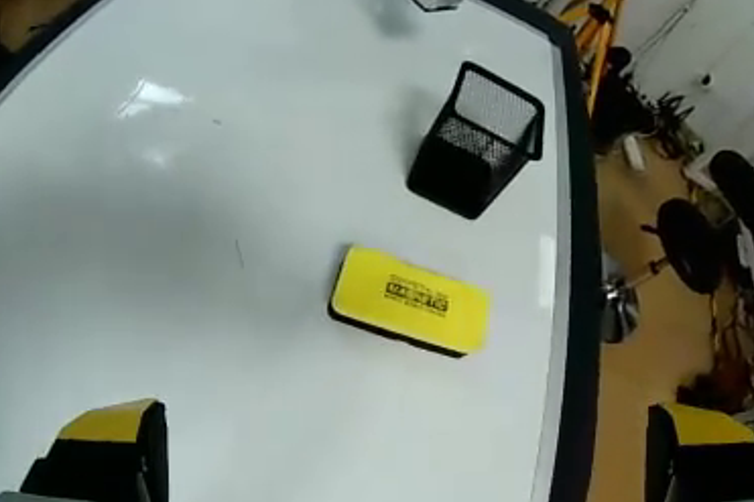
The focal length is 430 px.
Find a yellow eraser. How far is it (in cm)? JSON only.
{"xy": [403, 301], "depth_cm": 28.8}
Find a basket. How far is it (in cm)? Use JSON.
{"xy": [484, 135], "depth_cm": 29.5}
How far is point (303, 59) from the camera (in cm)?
40.9
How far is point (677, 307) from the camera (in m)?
1.639
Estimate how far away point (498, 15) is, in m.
0.614
